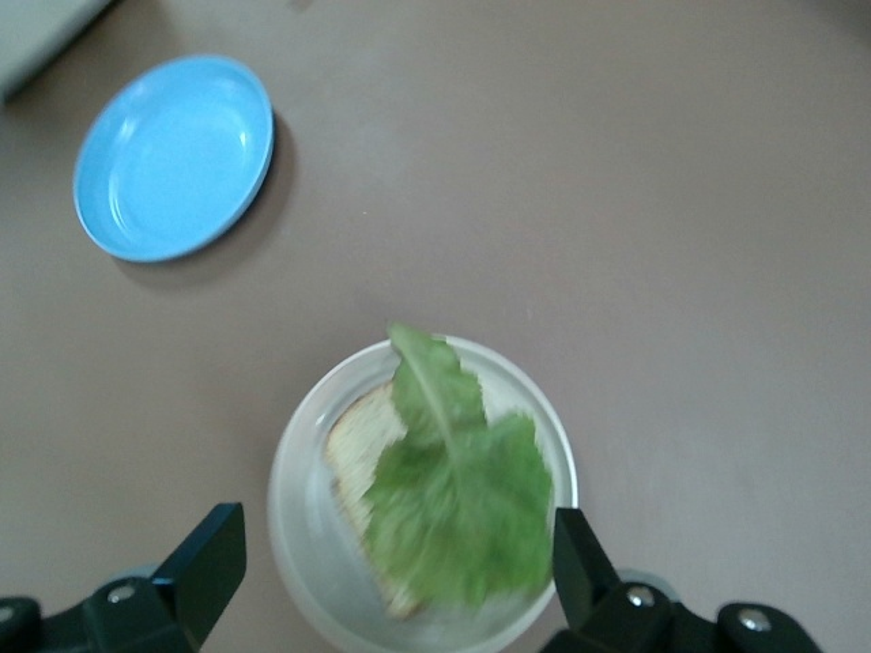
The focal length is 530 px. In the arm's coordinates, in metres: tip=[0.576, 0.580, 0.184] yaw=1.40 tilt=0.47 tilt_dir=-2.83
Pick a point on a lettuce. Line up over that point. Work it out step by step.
Lettuce: pixel (457, 498)
Where the gripper would land: (467, 508)
Error right in the image ~ -0.004 m
Error up in the image ~ 0.004 m
Image right, in the arm's axes = (cos(yaw), sin(yaw)) = (cos(1.40), sin(1.40)) = (0.170, 0.985)
Image up, in the arm's axes = (-sin(yaw), cos(yaw)) = (-0.985, 0.170)
Move = error right * image right + error up * image up = -0.004 * (0.170, 0.985) + 0.004 * (-0.985, 0.170) = (-0.005, -0.003) m
Target = tip + move = (0.576, 0.580) + (-0.005, -0.003) = (0.571, 0.577) m
Distance to move = sqrt((-0.005)**2 + (-0.003)**2) = 0.006 m
Lined up to begin with (within 0.02 m)? 0.006 < 0.02, so yes
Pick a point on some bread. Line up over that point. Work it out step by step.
Bread: pixel (353, 448)
Where the gripper would land: (467, 508)
Error right in the image ~ -0.090 m
Error up in the image ~ 0.037 m
Image right, in the arm's axes = (cos(yaw), sin(yaw)) = (cos(1.40), sin(1.40)) = (0.170, 0.985)
Image up, in the arm's axes = (-sin(yaw), cos(yaw)) = (-0.985, 0.170)
Move = error right * image right + error up * image up = -0.090 * (0.170, 0.985) + 0.037 * (-0.985, 0.170) = (-0.052, -0.082) m
Target = tip + move = (0.576, 0.580) + (-0.052, -0.082) = (0.524, 0.498) m
Distance to move = sqrt((-0.052)**2 + (-0.082)**2) = 0.097 m
Lined up to begin with (within 0.02 m)? 0.097 >= 0.02, so no
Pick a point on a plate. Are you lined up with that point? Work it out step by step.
Plate: pixel (293, 504)
Where the gripper would land: (467, 508)
Error right in the image ~ -0.130 m
Error up in the image ~ 0.001 m
Image right, in the arm's axes = (cos(yaw), sin(yaw)) = (cos(1.40), sin(1.40)) = (0.170, 0.985)
Image up, in the arm's axes = (-sin(yaw), cos(yaw)) = (-0.985, 0.170)
Move = error right * image right + error up * image up = -0.130 * (0.170, 0.985) + 0.001 * (-0.985, 0.170) = (-0.023, -0.128) m
Target = tip + move = (0.576, 0.580) + (-0.023, -0.128) = (0.553, 0.452) m
Distance to move = sqrt((-0.023)**2 + (-0.128)**2) = 0.130 m
Lined up (within 0.02 m)? 0.130 >= 0.02, so no
